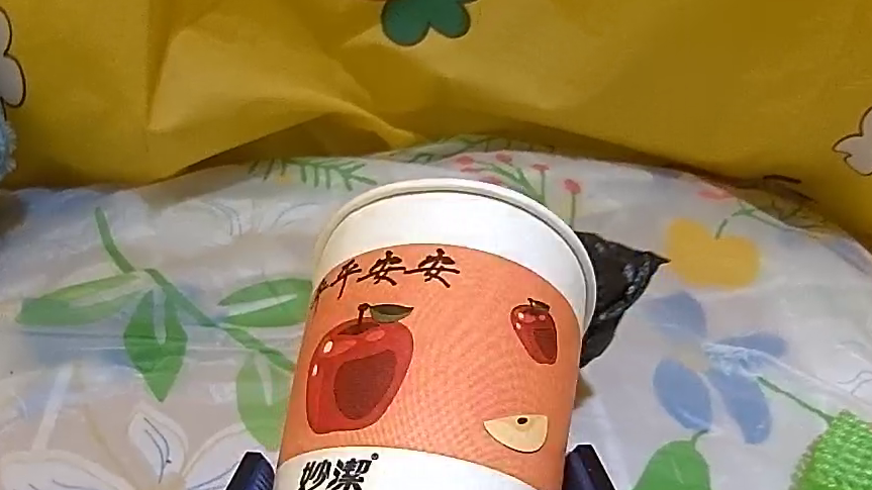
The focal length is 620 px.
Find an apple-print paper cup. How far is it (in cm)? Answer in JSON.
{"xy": [423, 446], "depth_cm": 9.7}
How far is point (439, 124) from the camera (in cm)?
37.7
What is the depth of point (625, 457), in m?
0.22
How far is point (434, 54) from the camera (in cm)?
34.8
